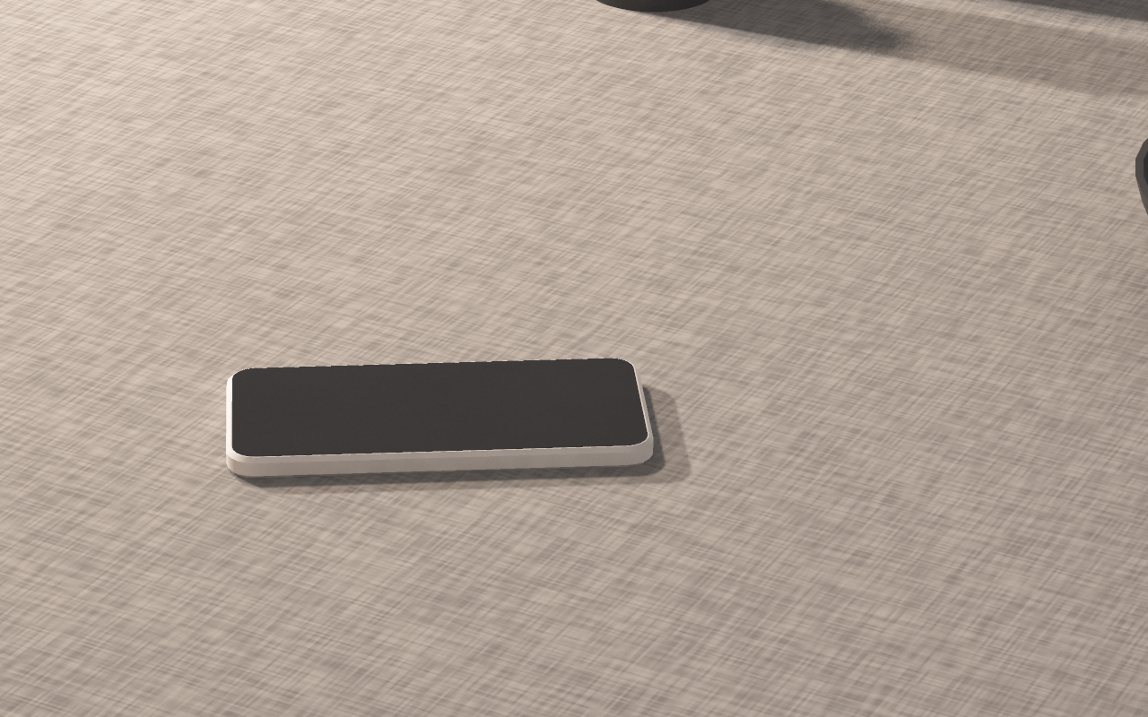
Report the point-to-point distance between the phone at <436, 418> and the spot at pixel <270, 451>. (Unit: feet)
Best guess: 0.2ft.
the camera and the spot at pixel <835, 107> less than 10ft apart?
yes
Let me know the depth of the spot at pixel <804, 70>. (Unit: feet)
5.2ft from the camera.
Need depth of the phone at <436, 418> from the camera. (Unit: feet)
4.2ft or so.
depth check: the spot at pixel <786, 69> beyond the spot at pixel <614, 456>?
yes
Work out how far the spot at pixel <273, 164> is from the camera's viewpoint. (Unit: feet)
I'd say 4.9ft.
What distance is the spot at pixel <4, 348> from the camera at, in feet?
I'd estimate 4.4ft.
